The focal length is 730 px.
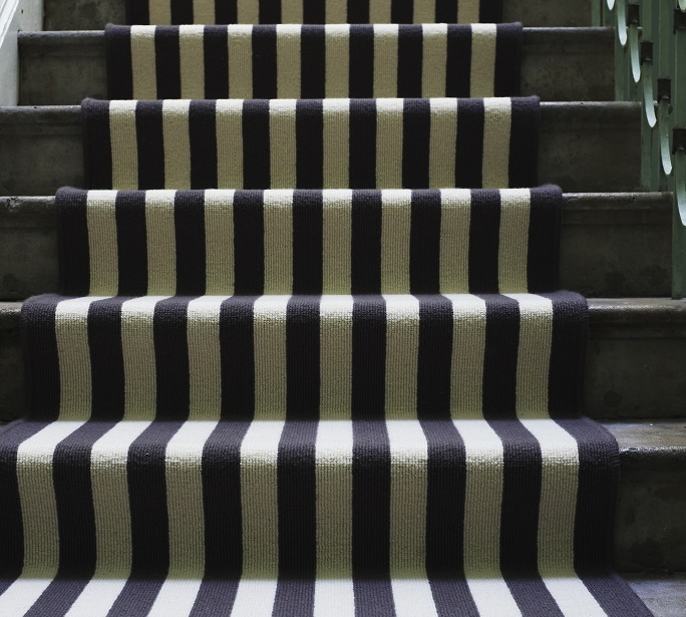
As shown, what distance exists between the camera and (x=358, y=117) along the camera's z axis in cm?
166

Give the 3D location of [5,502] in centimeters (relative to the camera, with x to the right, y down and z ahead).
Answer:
(-53, 31, 116)

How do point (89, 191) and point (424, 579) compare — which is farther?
point (89, 191)

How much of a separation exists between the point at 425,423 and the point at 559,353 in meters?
0.27

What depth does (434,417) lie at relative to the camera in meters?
1.32

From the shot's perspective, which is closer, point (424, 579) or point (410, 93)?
point (424, 579)

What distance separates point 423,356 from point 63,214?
2.55ft

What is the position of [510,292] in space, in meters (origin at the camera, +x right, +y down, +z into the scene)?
(0.34, -0.03, 1.47)

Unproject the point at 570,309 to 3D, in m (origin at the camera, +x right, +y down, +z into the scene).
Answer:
(0.40, 0.00, 1.30)

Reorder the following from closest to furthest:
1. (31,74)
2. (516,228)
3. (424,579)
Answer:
(424,579), (516,228), (31,74)

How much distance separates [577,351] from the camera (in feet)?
4.29

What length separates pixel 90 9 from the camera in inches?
84.3

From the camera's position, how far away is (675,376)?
1325 mm

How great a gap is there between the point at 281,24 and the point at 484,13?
0.59m

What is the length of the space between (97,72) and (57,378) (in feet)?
3.09

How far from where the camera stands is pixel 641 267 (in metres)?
1.48

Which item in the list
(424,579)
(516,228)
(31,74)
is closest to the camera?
(424,579)

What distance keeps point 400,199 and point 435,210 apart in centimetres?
7

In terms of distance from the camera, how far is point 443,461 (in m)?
1.15

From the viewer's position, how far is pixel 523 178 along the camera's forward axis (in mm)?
1649

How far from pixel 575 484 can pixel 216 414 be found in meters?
0.62

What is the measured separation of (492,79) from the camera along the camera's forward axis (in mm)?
1876

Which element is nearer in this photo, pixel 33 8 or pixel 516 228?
pixel 516 228
